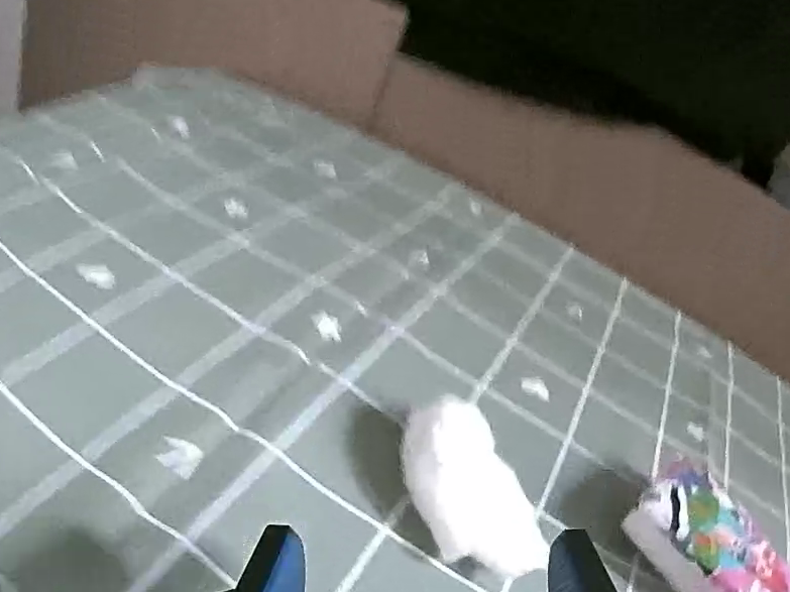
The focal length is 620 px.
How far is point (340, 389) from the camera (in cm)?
24.5
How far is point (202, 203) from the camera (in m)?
0.307
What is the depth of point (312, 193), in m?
0.357
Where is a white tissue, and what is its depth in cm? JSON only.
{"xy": [473, 504], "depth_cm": 20.0}
